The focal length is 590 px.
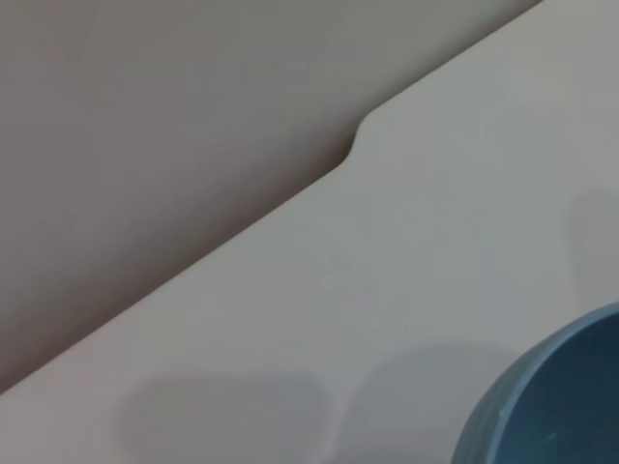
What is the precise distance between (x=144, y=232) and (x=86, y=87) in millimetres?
115

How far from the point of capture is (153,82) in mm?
298

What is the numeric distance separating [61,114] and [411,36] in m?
0.270

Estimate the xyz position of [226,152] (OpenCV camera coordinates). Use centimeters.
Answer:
(-4.8, -5.2, 37.4)

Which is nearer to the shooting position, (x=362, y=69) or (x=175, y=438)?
(x=175, y=438)

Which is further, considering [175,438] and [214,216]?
[214,216]

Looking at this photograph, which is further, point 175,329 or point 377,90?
point 377,90

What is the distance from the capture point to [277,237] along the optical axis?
0.377 m

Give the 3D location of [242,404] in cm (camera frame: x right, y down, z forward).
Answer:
(-3.1, 8.8, 30.6)

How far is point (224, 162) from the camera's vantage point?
14.96 inches

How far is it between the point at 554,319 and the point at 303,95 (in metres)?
0.208

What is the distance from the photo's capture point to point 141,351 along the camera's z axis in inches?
12.85

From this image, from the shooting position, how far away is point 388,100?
47.7 centimetres

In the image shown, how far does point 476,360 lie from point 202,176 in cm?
19.6

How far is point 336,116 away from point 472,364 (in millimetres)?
208

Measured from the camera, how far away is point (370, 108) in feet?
1.529

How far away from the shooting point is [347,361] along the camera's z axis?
1.056ft

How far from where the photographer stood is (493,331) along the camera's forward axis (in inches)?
13.12

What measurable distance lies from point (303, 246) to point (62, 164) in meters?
0.149

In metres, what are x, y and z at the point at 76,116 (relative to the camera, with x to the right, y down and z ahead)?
(-0.106, -0.056, 0.280)

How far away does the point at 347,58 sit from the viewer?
1.316ft
